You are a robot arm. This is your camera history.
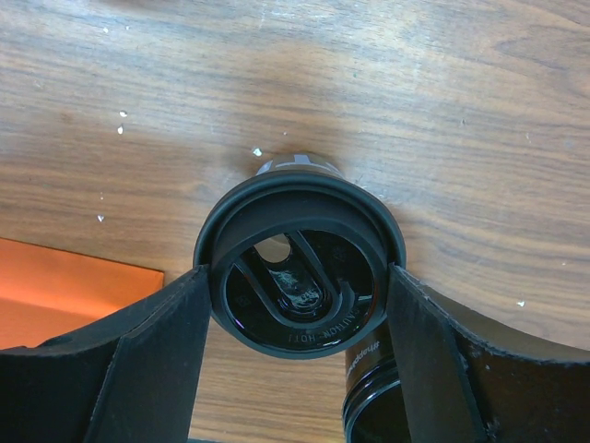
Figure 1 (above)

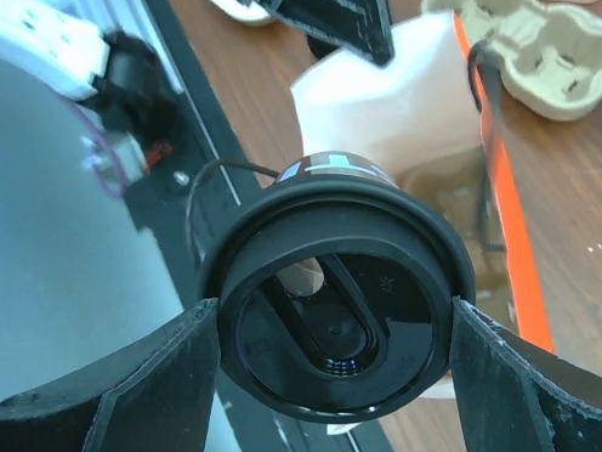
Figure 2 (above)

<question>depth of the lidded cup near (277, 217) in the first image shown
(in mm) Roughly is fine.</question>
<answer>132 millimeters</answer>
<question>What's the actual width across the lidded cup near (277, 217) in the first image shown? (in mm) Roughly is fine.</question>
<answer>84 millimeters</answer>
